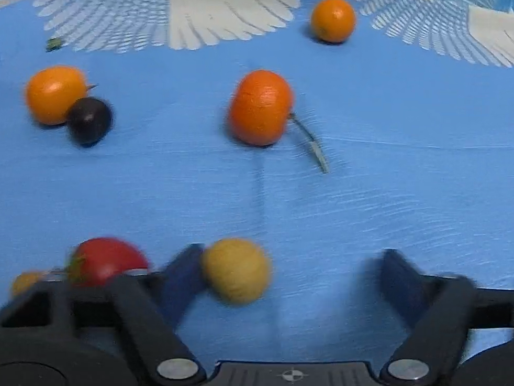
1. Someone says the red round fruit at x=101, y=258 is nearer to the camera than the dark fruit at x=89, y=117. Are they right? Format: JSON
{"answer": "yes"}
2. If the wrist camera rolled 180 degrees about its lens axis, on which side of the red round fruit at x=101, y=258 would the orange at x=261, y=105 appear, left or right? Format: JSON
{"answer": "left"}
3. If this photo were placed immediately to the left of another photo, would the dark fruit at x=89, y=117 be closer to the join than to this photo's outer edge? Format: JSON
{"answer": "no"}
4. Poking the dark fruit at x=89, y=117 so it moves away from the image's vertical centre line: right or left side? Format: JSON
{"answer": "right"}
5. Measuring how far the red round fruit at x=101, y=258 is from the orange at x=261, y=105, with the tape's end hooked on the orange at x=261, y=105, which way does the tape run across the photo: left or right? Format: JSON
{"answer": "left"}
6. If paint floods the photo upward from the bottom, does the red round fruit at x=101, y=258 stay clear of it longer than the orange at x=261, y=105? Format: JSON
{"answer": "no"}
